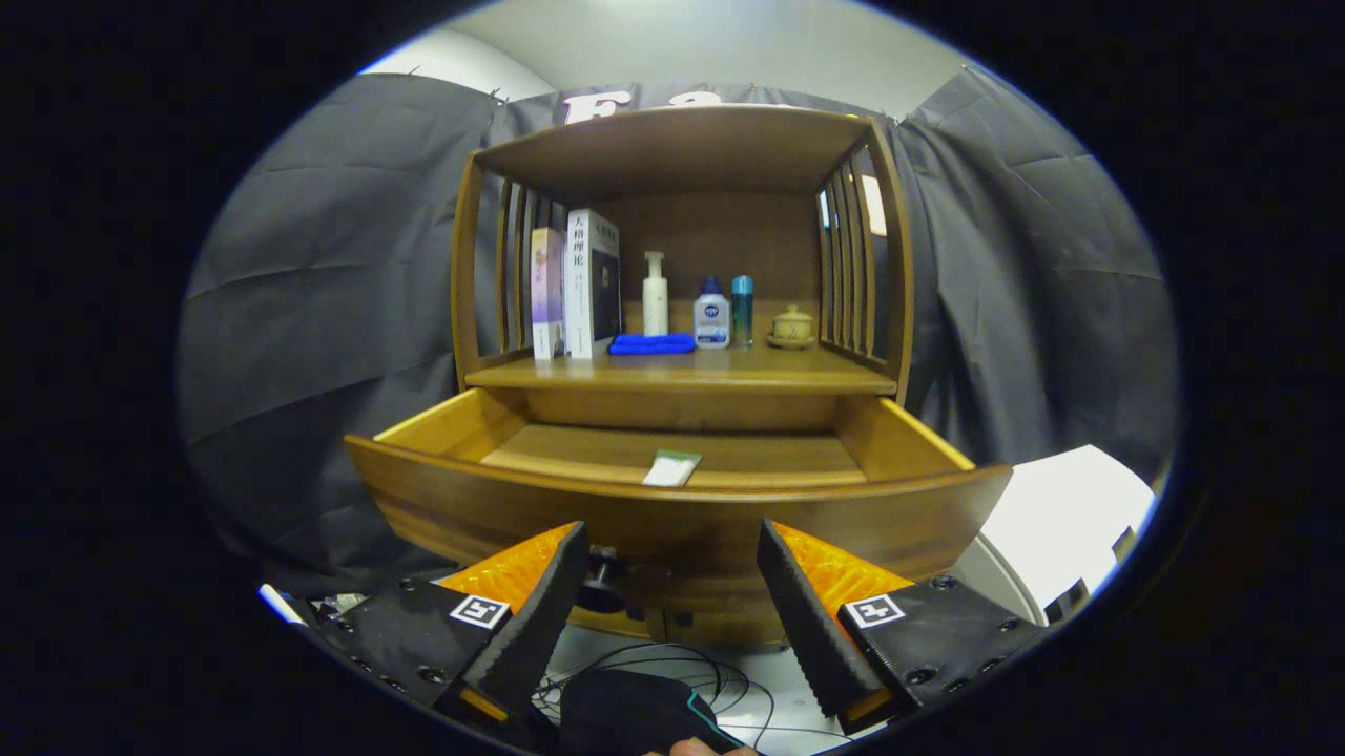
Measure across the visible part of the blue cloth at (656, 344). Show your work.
Actual size ≈ 13.4 cm
Edge pixels: (611, 344), (695, 344)
Apparent size = 695 − 611 = 84 px
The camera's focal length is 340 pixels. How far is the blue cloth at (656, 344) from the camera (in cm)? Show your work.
Depth = focal length × actual size / apparent size = 340 × 13.4 / 84 = 54.2 cm
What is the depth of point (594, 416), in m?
0.53
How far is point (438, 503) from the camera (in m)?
0.19
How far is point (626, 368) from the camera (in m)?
0.44
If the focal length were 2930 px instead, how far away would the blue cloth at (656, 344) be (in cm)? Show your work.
Depth = focal length × actual size / apparent size = 2930 × 13.4 / 84 = 467.4 cm
